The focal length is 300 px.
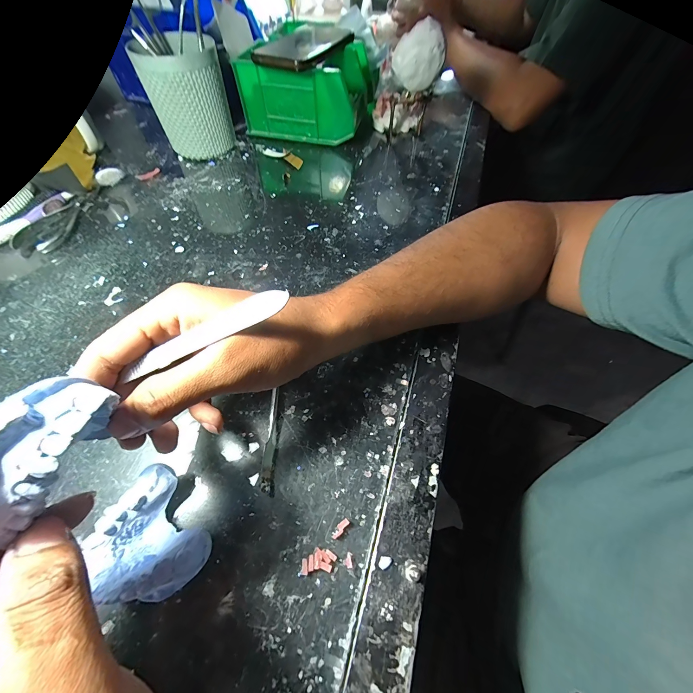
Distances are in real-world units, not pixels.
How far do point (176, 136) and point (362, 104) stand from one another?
0.891 ft

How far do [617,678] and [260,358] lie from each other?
0.302 meters

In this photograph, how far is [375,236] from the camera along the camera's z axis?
1.111 ft

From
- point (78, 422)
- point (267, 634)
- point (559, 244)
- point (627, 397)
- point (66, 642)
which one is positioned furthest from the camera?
point (627, 397)

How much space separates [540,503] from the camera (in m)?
0.299

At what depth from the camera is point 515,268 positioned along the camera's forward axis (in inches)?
9.39

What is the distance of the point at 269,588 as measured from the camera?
6.76 inches

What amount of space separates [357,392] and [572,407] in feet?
3.854

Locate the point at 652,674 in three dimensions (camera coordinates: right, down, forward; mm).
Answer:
(176, 188, 171)

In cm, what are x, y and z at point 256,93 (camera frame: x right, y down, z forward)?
(-12.5, -35.1, 41.2)

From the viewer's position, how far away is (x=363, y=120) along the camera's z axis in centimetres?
46.6

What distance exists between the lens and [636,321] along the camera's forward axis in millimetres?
225

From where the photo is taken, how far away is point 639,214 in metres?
0.216

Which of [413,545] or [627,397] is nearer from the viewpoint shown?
[413,545]

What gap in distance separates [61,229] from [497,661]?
0.637 meters

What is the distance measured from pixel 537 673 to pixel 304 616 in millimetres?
222

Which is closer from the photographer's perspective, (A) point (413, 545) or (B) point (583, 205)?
(A) point (413, 545)

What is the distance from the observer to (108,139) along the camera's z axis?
1.472ft

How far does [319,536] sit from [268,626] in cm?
4.9

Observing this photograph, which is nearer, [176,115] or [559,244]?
[559,244]

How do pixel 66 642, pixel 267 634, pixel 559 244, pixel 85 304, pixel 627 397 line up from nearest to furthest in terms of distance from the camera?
pixel 66 642
pixel 267 634
pixel 559 244
pixel 85 304
pixel 627 397

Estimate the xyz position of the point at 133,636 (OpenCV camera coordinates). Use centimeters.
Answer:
(-11.4, 15.5, 15.9)

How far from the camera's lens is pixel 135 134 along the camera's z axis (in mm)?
459
